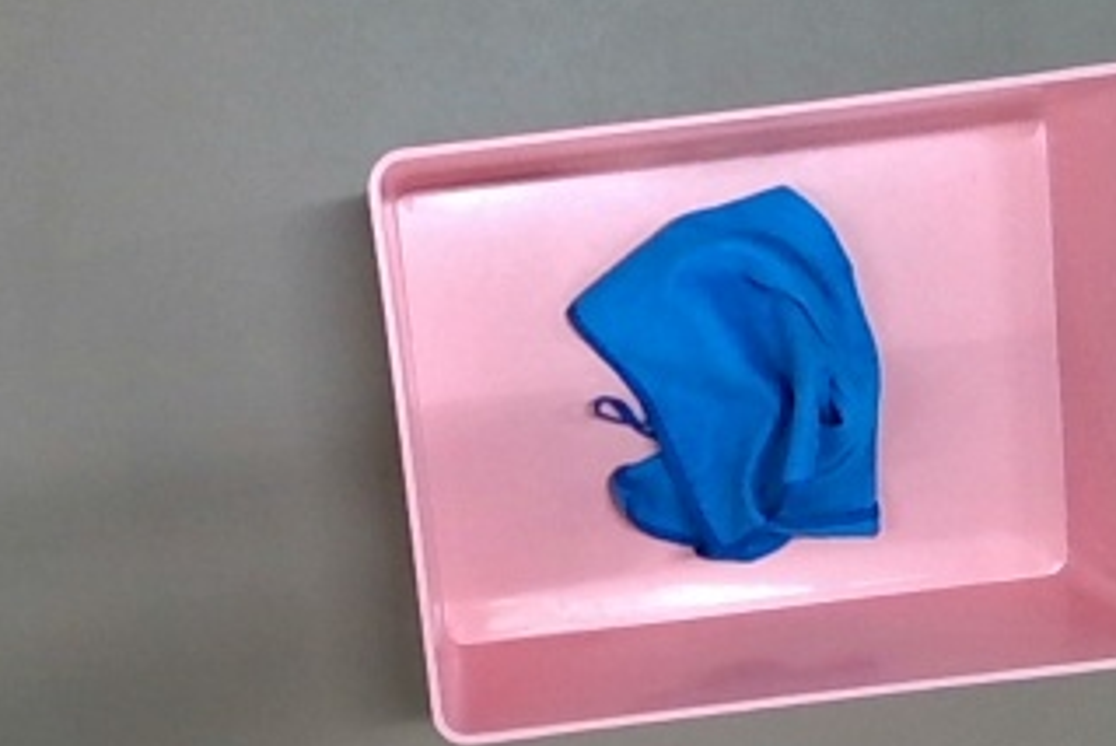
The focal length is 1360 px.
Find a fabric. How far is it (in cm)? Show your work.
Location: (729, 323)
Edge pixels: (694, 215), (774, 549)
Span in the image = √((774 − 694)² + (549 − 215)²) = 343 px
Physical span ≈ 15.7 cm
Distance = focal length × physical span ÷ span in the image = 1360 × 15.7 ÷ 343 = 62.3 cm
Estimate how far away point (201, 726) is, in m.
0.658
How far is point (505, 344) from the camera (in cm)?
62.8
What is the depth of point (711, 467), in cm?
61.1
